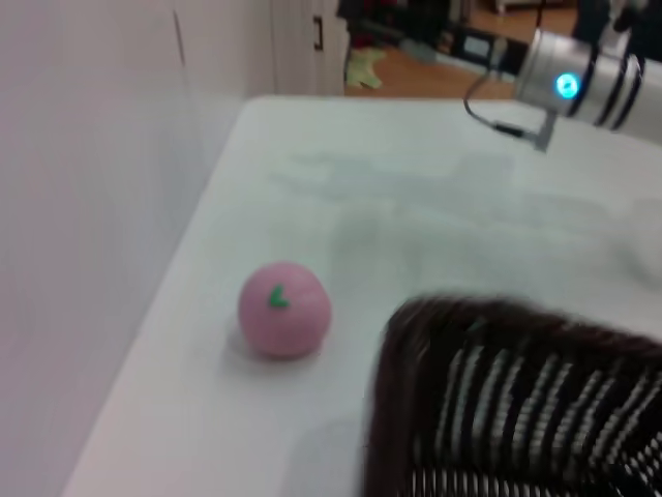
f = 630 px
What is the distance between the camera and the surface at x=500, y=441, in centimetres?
39.7cm
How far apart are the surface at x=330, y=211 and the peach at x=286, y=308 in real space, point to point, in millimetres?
205mm
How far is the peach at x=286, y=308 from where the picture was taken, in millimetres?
442mm
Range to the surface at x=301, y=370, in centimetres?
46.7cm
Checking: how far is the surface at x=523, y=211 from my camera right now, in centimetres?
62.9cm
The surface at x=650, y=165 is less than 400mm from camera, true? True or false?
false
